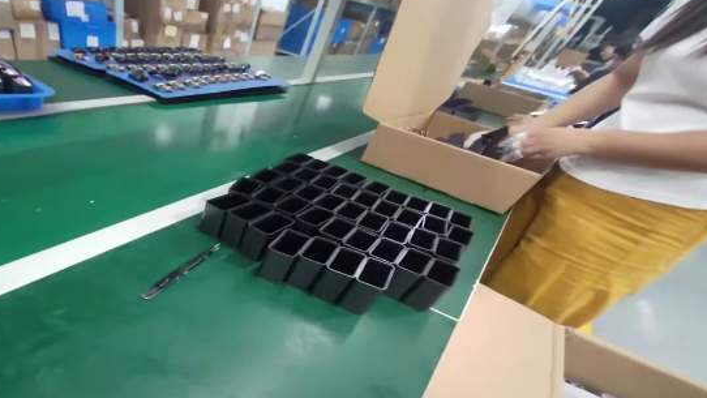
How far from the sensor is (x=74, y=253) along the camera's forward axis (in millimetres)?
352

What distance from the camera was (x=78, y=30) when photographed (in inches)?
110.17

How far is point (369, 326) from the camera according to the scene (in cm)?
41.1

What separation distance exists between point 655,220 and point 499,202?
240 mm

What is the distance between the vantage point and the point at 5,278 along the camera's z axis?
292mm

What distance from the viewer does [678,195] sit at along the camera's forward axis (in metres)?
0.811

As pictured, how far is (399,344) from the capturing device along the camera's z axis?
0.400m

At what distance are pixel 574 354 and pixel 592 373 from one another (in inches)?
2.15

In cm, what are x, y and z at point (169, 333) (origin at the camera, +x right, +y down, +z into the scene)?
(-15.6, 15.1, 30.8)

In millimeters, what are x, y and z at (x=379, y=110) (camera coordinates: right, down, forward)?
(33, -204, 822)

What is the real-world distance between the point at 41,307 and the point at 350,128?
1875 millimetres

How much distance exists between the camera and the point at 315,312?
0.404 m

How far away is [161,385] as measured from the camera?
0.258m

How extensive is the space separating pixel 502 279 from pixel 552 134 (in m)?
0.411

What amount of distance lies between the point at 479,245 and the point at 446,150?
253mm

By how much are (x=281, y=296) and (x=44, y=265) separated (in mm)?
240

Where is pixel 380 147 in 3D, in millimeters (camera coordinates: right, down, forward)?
(41, -127, 873)

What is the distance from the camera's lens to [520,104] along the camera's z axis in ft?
5.924
